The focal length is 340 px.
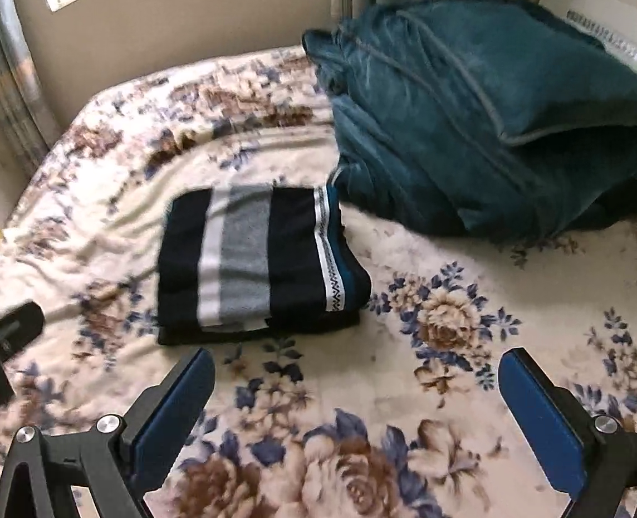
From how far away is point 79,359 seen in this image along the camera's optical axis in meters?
0.471

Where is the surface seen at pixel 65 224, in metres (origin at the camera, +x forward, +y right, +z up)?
(0.672, -0.623, 0.077)

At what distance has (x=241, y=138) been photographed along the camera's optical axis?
0.775 meters

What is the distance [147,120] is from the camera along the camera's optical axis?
900 mm

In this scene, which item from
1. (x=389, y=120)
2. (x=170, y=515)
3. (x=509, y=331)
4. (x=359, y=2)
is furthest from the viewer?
(x=359, y=2)

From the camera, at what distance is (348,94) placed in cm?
76.5

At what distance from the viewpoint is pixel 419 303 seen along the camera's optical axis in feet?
1.685

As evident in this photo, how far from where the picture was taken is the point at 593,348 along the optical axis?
42.5 centimetres

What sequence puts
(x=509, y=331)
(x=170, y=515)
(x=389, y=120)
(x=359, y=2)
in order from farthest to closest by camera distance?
(x=359, y=2)
(x=389, y=120)
(x=509, y=331)
(x=170, y=515)

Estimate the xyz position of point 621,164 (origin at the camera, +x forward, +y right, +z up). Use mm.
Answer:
(442, 563, 179)

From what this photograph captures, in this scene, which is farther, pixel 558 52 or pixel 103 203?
pixel 103 203

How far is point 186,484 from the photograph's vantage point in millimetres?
365

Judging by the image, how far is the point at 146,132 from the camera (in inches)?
33.67

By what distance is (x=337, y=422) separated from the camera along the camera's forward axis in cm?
42.0

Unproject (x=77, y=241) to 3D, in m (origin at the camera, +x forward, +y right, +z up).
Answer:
(0.628, -0.539, 0.034)

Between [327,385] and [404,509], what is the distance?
0.202 m

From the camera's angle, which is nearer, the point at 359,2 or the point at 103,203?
the point at 103,203

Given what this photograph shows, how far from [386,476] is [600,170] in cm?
60.9

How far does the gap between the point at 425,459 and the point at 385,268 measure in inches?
12.02

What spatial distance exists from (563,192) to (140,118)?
3.649 feet

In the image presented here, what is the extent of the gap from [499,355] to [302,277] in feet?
1.021

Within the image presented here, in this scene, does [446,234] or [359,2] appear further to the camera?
[359,2]

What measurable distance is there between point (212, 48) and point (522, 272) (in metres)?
1.477
